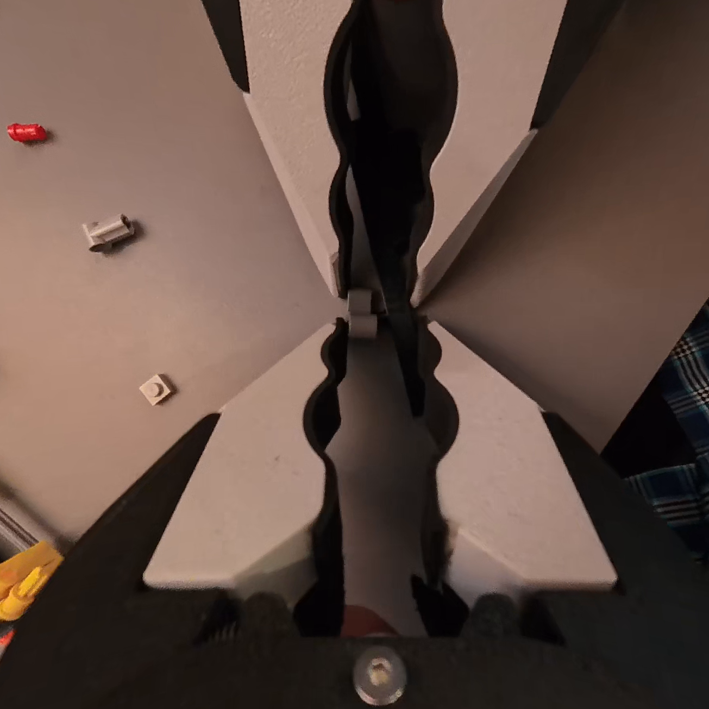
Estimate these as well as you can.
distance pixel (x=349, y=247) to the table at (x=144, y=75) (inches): 4
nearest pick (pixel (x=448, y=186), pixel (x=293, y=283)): pixel (x=448, y=186)
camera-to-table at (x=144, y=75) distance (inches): 6
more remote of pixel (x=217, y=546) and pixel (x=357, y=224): pixel (x=357, y=224)
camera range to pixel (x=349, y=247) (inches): 5
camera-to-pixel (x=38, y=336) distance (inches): 6
